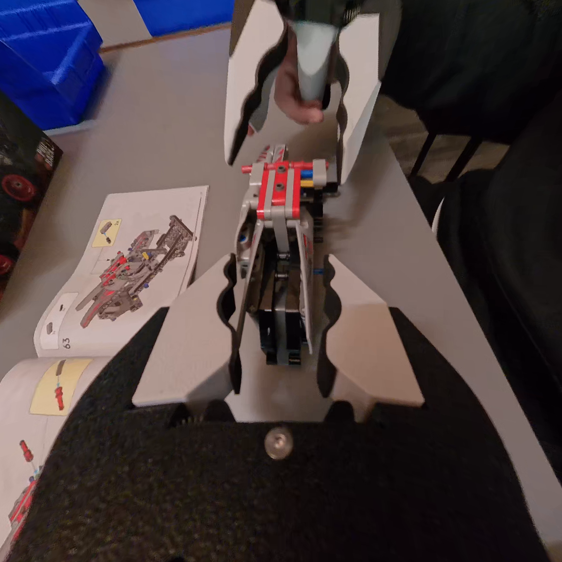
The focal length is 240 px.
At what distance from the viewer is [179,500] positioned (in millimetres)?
42

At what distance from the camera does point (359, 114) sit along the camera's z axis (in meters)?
0.150

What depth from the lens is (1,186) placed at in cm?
25.3

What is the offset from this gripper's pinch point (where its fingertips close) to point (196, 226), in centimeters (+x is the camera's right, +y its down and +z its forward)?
(-9.1, -4.5, 10.2)

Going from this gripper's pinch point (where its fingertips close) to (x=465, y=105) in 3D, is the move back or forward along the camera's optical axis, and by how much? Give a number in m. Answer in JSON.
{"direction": "forward", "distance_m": 0.100}

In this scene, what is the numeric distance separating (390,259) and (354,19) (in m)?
0.173

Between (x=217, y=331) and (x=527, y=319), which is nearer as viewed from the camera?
(x=217, y=331)

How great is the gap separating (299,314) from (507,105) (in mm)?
319

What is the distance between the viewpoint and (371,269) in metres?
0.214

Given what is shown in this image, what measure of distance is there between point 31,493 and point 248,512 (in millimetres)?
230

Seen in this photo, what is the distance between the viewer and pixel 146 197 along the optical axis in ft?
0.923

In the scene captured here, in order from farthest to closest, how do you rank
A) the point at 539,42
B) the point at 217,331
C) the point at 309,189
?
the point at 539,42, the point at 309,189, the point at 217,331

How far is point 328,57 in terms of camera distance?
183mm

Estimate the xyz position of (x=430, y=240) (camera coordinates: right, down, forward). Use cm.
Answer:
(13.9, -3.8, 22.0)

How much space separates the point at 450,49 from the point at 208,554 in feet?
1.178

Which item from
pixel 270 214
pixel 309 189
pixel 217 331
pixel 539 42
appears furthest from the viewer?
pixel 539 42

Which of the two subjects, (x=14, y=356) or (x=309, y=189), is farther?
(x=14, y=356)

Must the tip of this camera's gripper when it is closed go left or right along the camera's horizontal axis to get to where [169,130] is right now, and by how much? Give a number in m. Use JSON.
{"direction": "left", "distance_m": 0.157}

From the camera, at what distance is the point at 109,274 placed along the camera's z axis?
9.20 inches

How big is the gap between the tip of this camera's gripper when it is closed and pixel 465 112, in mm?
286

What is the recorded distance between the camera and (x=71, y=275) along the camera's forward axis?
24.3 centimetres

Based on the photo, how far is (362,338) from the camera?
3.13 inches

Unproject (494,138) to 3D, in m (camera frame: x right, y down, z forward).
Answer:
(0.257, -0.172, 0.283)

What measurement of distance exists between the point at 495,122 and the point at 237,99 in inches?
11.57

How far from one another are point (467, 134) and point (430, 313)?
9.99 inches

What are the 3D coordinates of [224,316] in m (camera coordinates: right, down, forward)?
(-0.023, 0.015, 0.098)

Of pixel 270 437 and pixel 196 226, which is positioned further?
pixel 196 226
